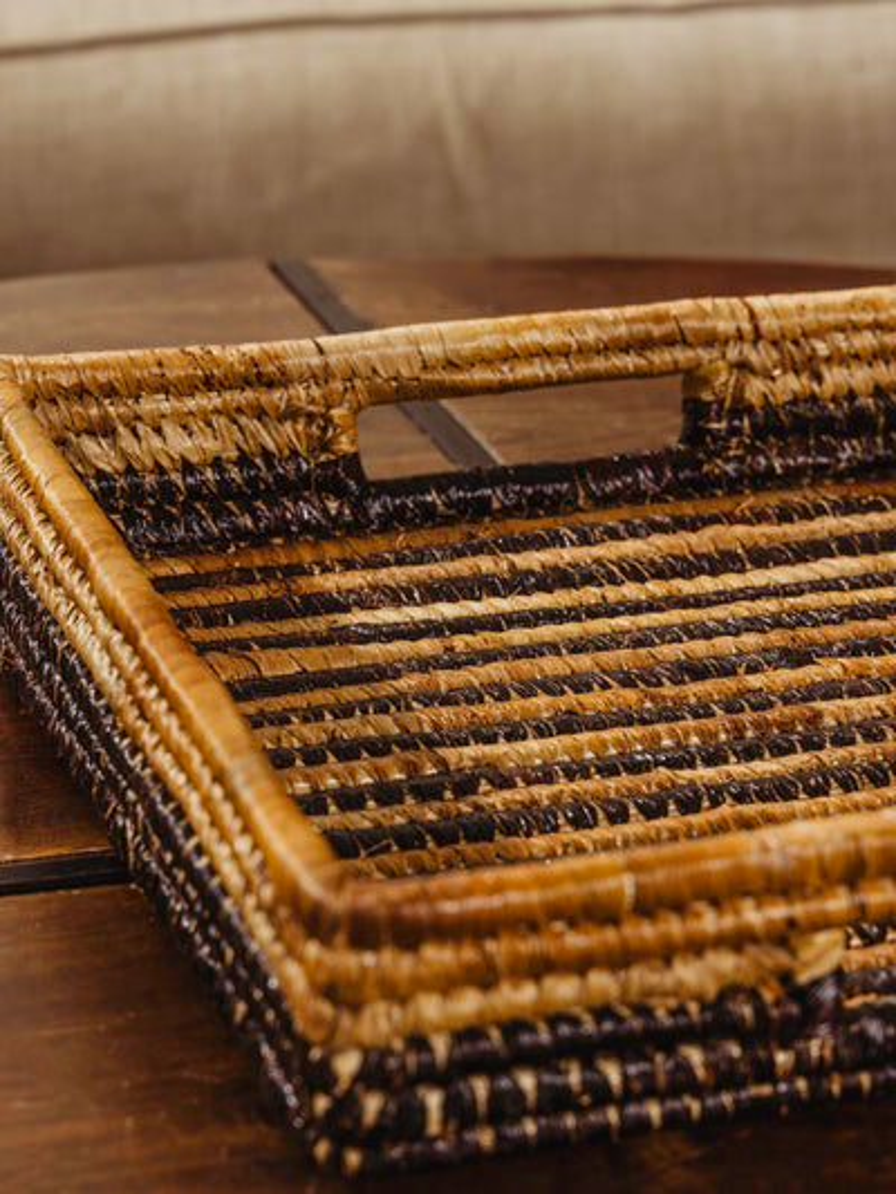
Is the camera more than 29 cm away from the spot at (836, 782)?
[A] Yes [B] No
A
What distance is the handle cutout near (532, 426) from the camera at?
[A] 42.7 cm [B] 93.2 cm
B
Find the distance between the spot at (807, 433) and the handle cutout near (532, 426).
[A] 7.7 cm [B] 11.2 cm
B
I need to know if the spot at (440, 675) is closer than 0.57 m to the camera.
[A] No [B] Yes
A
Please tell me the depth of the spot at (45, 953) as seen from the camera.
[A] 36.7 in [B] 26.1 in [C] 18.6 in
B
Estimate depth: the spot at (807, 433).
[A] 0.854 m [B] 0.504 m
A
